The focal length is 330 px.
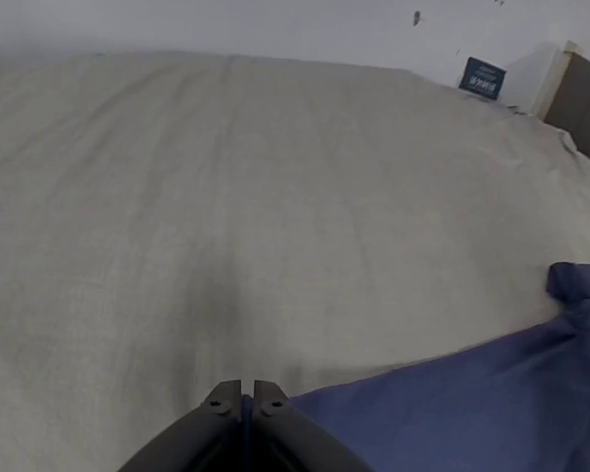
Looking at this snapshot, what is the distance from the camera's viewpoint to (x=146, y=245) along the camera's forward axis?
10.13 inches

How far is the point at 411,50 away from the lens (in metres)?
0.831

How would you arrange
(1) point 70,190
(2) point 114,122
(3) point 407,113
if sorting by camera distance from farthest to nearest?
(3) point 407,113 → (2) point 114,122 → (1) point 70,190

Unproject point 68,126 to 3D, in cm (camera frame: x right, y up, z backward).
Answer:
(-31.8, 16.1, -37.0)

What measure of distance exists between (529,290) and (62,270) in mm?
481

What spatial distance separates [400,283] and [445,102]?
0.637 meters

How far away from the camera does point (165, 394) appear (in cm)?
18.2

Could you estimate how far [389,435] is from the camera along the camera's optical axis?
0.185 metres

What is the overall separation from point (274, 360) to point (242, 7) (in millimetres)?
838

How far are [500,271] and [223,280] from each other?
304 mm

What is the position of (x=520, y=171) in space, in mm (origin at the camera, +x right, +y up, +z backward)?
(438, 122, -531)

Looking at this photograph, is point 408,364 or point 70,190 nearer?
point 408,364

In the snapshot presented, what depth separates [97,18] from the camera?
24.77 inches

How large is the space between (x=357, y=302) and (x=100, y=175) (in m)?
0.293

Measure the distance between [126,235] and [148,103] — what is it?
0.289 metres

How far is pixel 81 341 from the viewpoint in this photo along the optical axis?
0.618 feet

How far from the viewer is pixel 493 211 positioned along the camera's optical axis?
1.355 ft

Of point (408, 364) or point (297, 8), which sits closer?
point (408, 364)

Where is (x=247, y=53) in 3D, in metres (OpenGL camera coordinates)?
(-0.115, 0.496, -0.789)

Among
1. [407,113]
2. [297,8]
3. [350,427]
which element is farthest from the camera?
[297,8]

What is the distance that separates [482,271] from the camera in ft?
1.062

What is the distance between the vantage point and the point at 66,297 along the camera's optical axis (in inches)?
8.15

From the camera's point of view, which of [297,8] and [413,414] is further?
[297,8]
